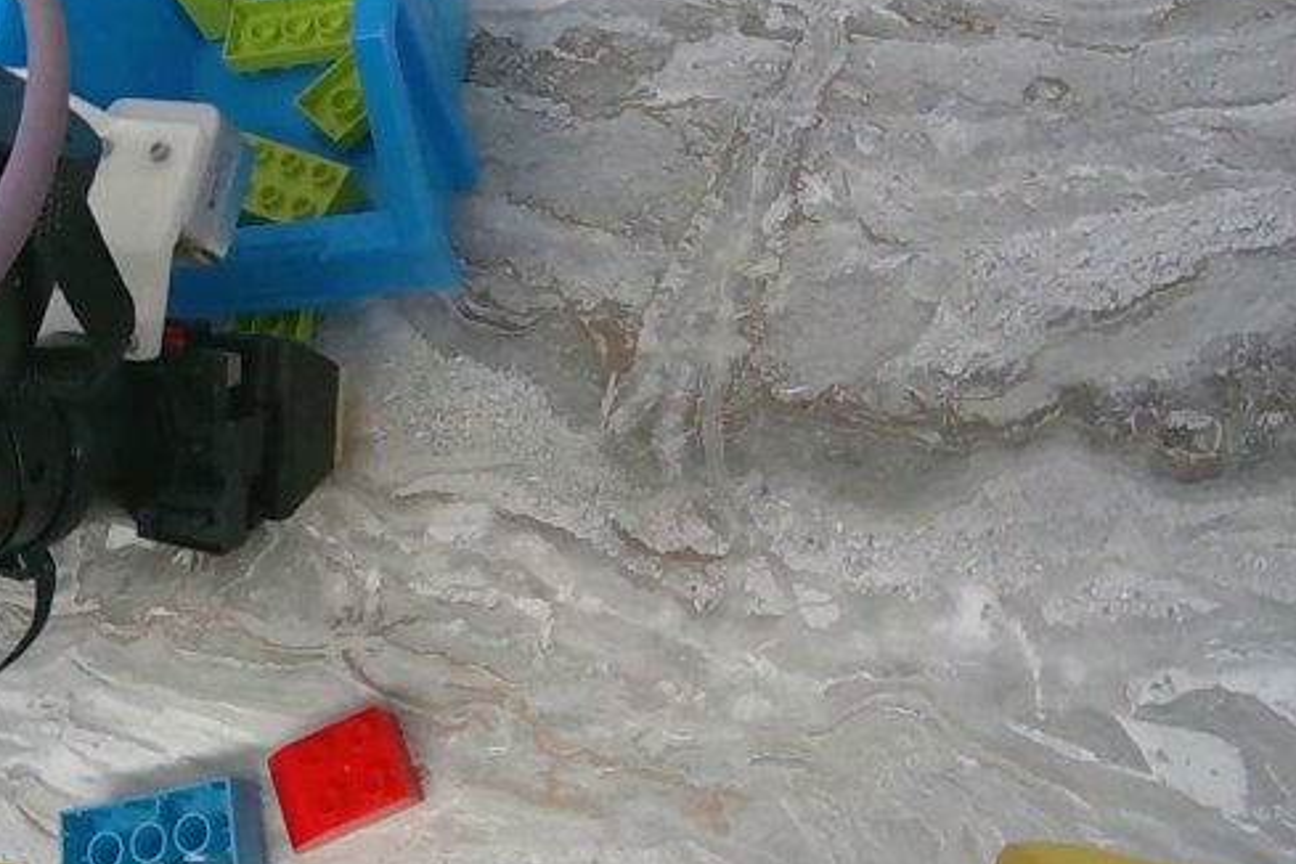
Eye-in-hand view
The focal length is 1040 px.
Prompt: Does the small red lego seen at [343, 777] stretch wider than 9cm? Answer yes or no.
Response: No

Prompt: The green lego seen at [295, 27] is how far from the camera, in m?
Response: Approximately 0.45m.

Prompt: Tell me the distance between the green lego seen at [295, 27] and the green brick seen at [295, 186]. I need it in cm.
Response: That's roughly 9cm.

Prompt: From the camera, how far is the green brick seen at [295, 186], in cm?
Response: Roughly 41cm.

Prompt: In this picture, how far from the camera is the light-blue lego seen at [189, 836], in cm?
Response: Roughly 34cm.

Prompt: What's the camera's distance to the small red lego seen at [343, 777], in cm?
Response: Maybe 33cm.

